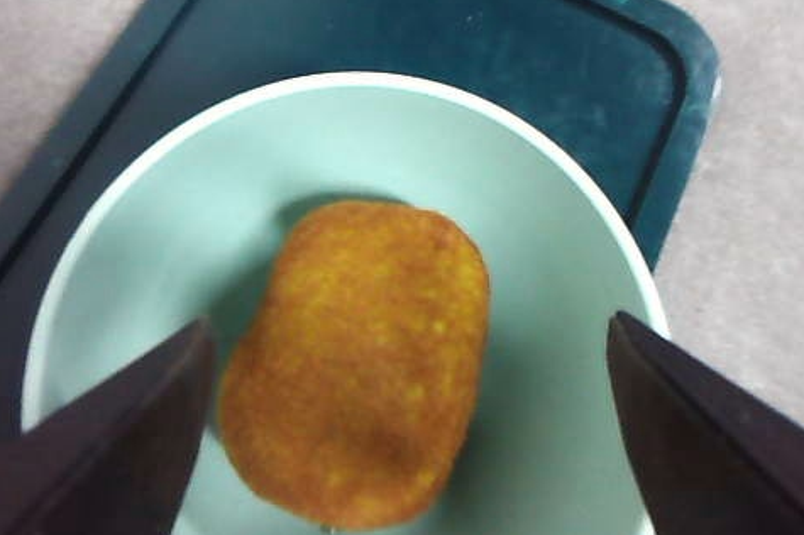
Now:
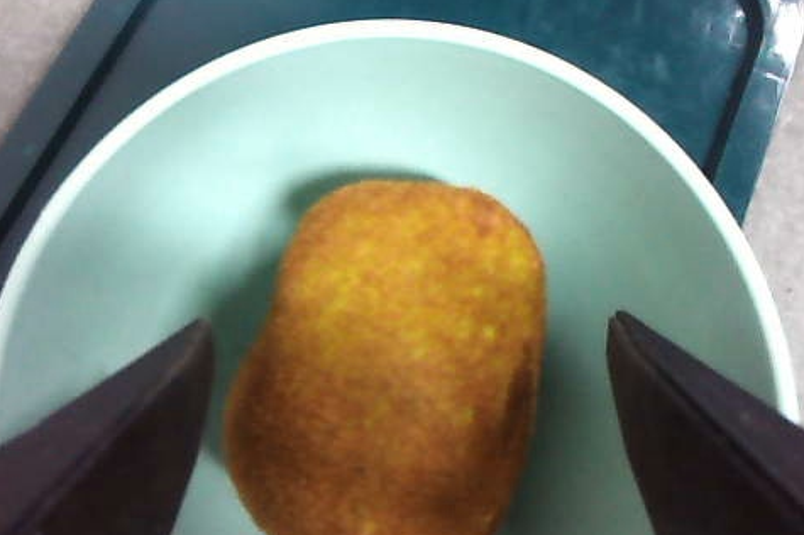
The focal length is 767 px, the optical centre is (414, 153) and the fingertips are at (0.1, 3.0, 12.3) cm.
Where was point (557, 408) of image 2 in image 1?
[491, 391]
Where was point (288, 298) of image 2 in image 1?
[278, 293]
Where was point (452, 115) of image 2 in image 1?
[420, 151]
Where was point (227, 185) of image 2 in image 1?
[229, 201]
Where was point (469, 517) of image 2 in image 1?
[416, 474]
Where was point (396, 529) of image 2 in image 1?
[357, 481]
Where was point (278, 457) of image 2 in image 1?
[264, 421]
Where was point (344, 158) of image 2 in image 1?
[328, 181]
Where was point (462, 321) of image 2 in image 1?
[418, 317]
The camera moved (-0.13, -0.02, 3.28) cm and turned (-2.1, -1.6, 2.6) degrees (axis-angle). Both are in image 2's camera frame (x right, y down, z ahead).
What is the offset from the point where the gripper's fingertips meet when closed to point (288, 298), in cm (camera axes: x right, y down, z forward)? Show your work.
Match in image 1: (278, 293)
Lens distortion: small
Corrected for the turn = (278, 293) rotated by (2.1, 1.6, -2.6) degrees = (307, 269)
Disparity in y = 269 − 298 = -29 px
Pixels from centre = 269 − 153 = 116 px
Depth = (focal length × move down − pixels from centre × move ahead) ÷ disparity = (767 × (-0.02) − 116 × 3.28) ÷ (-29) = (-15.34 − 380.48) ÷ (-29) = -395.82 ÷ (-29) = 13.6 cm
Right of the camera = (x − centre x) × depth ÷ focal length = (288 − 414) × 13.6 ÷ 767 = -2.2 cm
Down from the camera = (y − centre y) × depth ÷ focal length = (298 − 153) × 13.6 ÷ 767 = 2.6 cm
Offset = (right, down, depth) − fingertips = (-2.2, 2.6, 13.6) − (0.1, 3.0, 12.3) = (-2.3, -0.4, 1.3) cm
If I closed now, would that point be between the fingertips? maybe
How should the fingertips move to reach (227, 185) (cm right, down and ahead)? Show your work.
Match in image 1: (229, 201)
Lens distortion: small
Corrected for the turn = (229, 201) rotated by (2.1, 1.6, -2.6) degrees = (254, 180)
Disparity in x = 254 − 227 = 27 px
Pixels from centre = 254 − 414 = -160 px
Depth = (focal length × move right − pixels from centre × move ahead) ÷ disparity = (767 × (-0.13) − (-160) × 3.28) ÷ 27 = (-99.71 − (-524.8)) ÷ 27 = 425.09 ÷ 27 = 15.7 cm
Right of the camera = (x − centre x) × depth ÷ focal length = (227 − 414) × 15.7 ÷ 767 = -3.8 cm
Down from the camera = (y − centre y) × depth ÷ focal length = (185 − 153) × 15.7 ÷ 767 = 0.7 cm
Offset = (right, down, depth) − fingertips = (-3.8, 0.7, 15.7) − (0.1, 3.0, 12.3) = (-3.9, -2.3, 3.4) cm
If I closed now, would that point be between the fingertips? no
